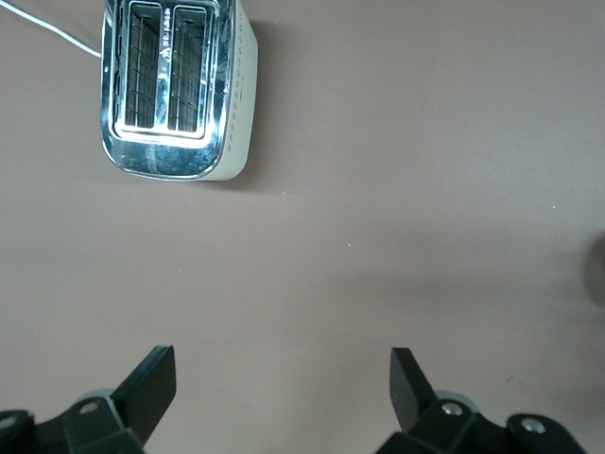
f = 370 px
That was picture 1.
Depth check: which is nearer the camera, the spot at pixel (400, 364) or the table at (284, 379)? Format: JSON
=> {"result": "spot at pixel (400, 364)"}
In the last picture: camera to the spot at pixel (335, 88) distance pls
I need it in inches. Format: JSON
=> {"result_in": 23.3}
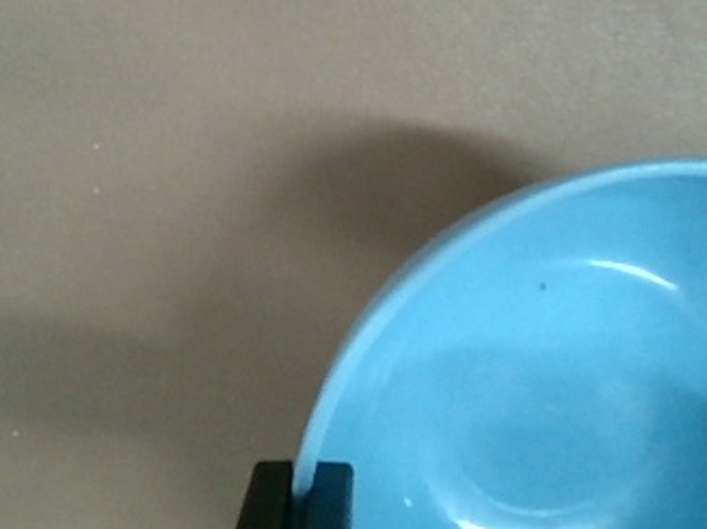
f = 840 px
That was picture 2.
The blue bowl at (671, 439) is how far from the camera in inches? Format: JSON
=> {"result_in": 7.6}
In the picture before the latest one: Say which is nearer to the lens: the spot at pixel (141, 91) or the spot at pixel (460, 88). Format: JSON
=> {"result": "spot at pixel (141, 91)"}
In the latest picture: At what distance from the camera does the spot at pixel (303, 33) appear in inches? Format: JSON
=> {"result_in": 7.9}
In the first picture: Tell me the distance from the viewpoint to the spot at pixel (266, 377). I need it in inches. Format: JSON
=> {"result_in": 26.0}
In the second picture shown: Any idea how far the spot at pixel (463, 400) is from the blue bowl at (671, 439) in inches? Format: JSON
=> {"result_in": 1.9}
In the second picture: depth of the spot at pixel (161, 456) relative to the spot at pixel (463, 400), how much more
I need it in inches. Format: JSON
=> {"result_in": 1.4}
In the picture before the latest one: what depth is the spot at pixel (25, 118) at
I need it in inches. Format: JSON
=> {"result_in": 24.2}
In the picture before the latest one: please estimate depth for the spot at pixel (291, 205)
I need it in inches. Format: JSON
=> {"result_in": 24.4}
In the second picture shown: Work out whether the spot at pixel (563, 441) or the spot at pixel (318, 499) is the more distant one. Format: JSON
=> {"result": "spot at pixel (563, 441)"}
